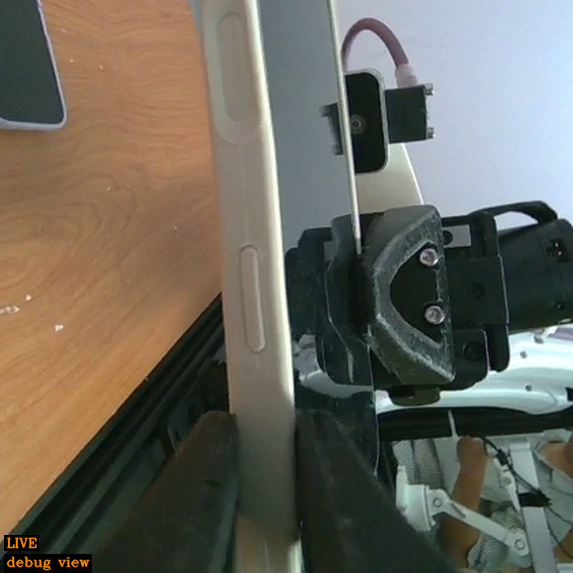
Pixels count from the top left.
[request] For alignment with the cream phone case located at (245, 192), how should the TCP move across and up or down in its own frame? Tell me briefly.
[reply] About 0.1 in left and 1.7 in up.
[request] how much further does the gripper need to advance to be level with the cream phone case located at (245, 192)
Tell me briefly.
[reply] Roughly 0.4 in.
